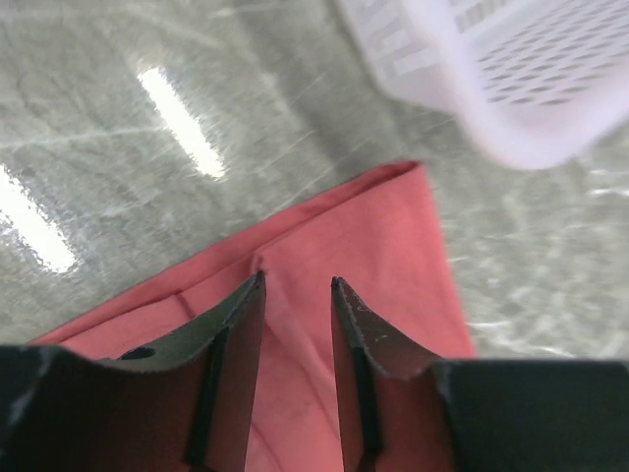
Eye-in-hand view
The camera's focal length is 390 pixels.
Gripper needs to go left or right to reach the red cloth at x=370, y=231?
Right.
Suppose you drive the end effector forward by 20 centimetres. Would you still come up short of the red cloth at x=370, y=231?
No.
